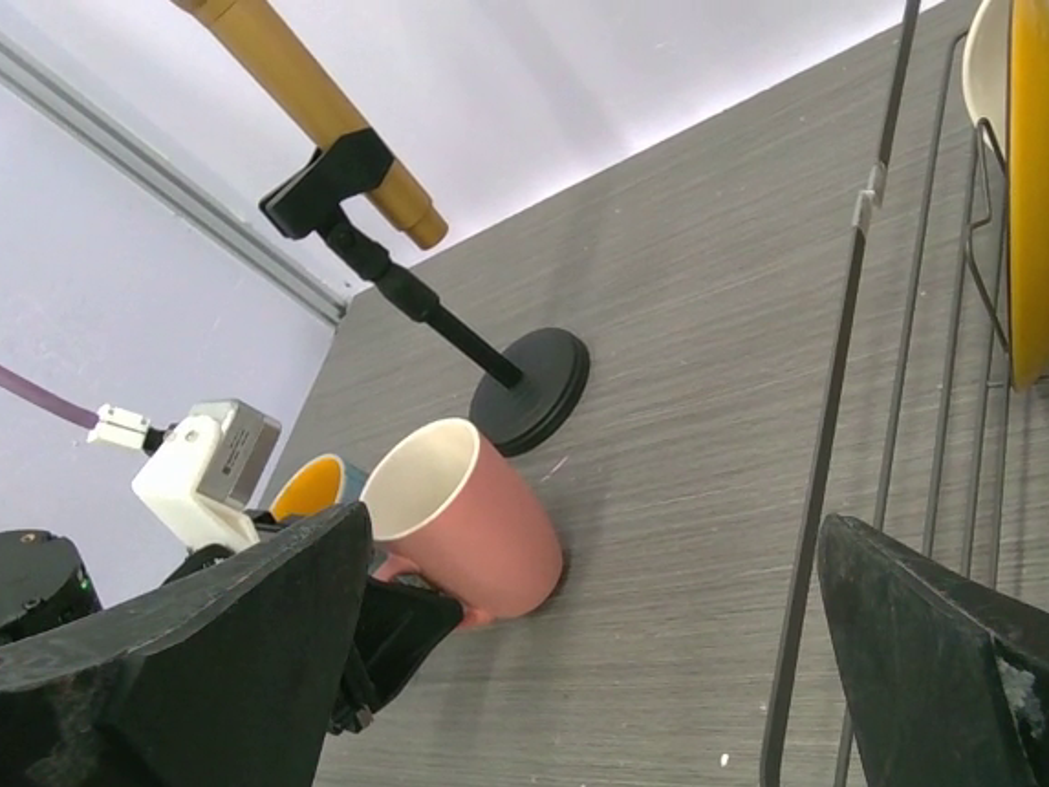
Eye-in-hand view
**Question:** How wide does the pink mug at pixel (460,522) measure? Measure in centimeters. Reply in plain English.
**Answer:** About 7.5 cm, judging by the image.

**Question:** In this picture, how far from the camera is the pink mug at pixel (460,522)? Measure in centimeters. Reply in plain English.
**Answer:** Its depth is about 40.4 cm.

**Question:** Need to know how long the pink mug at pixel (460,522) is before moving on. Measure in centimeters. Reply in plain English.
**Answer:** Best guess, 12.1 cm.

